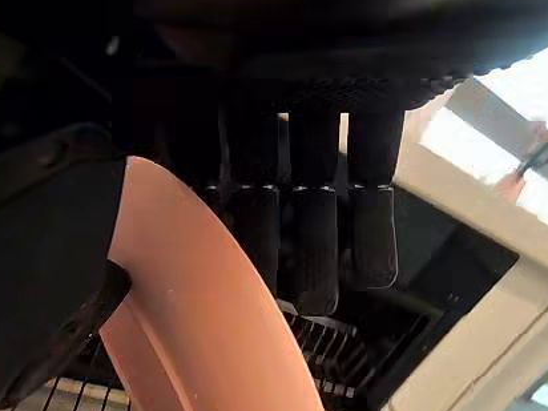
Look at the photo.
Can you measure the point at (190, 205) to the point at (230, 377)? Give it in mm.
41 mm
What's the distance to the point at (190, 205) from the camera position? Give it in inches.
3.6 in
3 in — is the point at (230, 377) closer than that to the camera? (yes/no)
No
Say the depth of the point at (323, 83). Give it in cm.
6.8 cm
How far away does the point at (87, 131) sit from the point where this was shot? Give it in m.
0.063 m
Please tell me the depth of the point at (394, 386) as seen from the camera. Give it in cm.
51.5 cm
